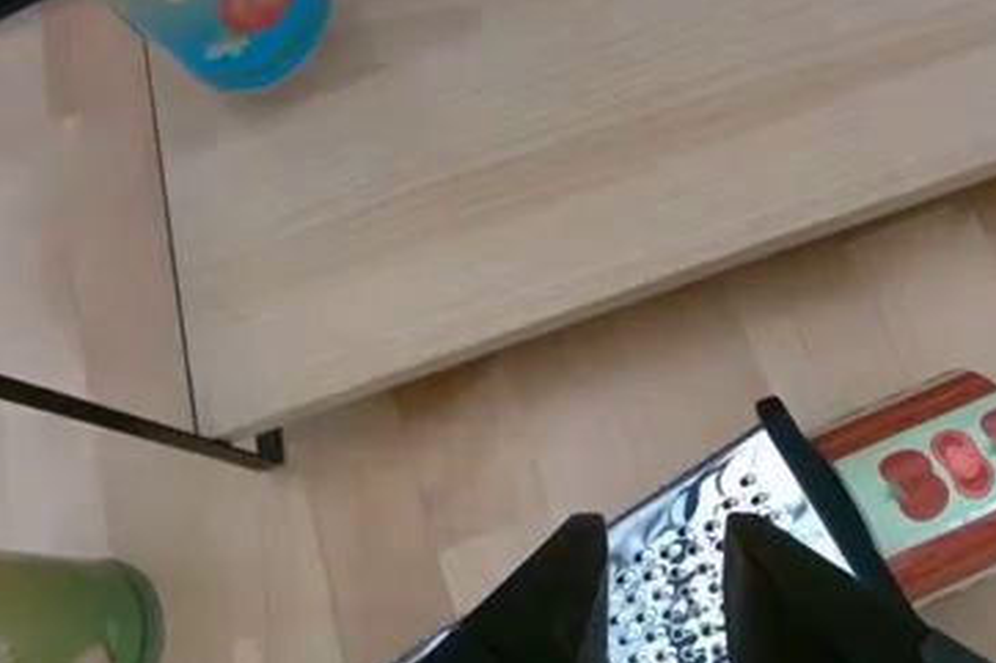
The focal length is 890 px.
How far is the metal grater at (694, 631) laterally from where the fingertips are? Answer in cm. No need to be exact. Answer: 2 to the right
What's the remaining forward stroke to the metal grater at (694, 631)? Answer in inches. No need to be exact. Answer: 5
